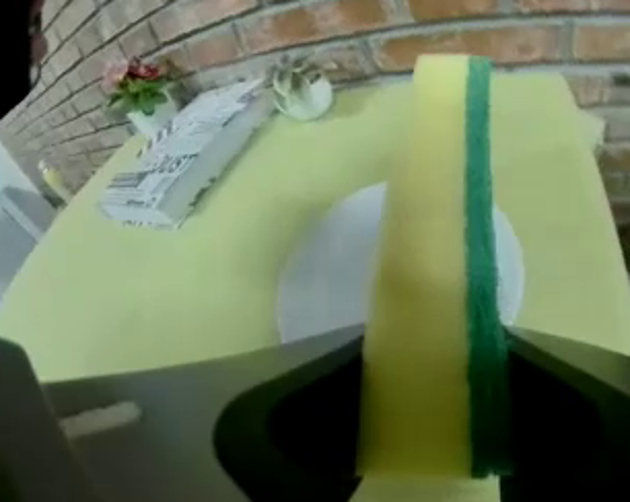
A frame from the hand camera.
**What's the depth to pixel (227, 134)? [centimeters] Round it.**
38 cm

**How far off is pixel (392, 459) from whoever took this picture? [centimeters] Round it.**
8 cm

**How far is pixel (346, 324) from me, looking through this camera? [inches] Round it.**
8 in

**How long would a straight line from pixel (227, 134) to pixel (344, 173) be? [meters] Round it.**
0.18 m

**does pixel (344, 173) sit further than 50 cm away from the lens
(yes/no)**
No

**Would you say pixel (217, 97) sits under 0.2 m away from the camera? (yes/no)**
No

